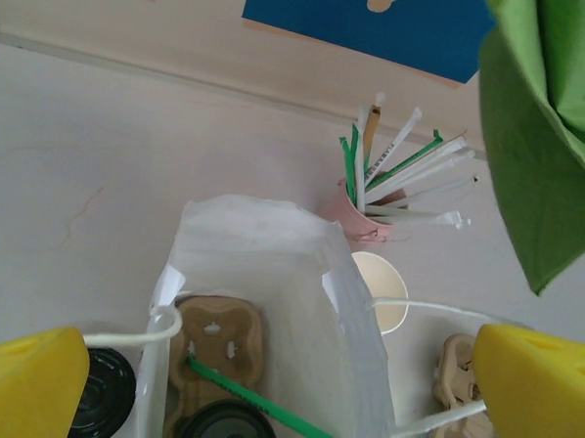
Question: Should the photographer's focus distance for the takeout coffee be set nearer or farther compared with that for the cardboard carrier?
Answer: Nearer.

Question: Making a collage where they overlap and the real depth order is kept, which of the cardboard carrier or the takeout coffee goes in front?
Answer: The takeout coffee.

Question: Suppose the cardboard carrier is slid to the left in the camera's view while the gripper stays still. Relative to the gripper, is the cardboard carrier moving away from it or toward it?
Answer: Away from it.

